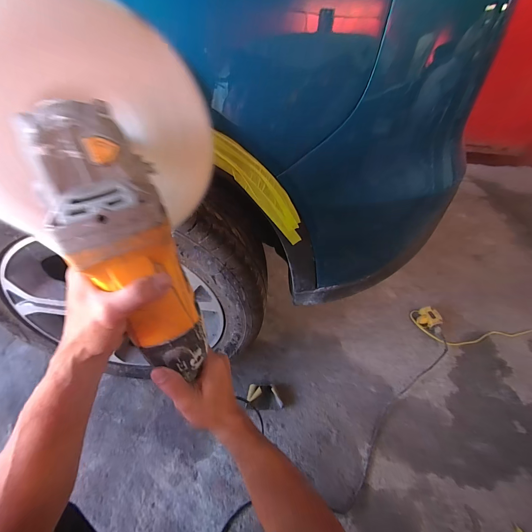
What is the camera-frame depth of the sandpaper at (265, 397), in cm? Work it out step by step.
Edges: (246, 400), (281, 400)
Real size across the view ~ 10.6 cm
Size in pixels = 281 - 246 = 35 px
Focal length ~ 270 px
Distance = focal length * real size / size in pixels = 270 * 10.6 / 35 = 81.8 cm
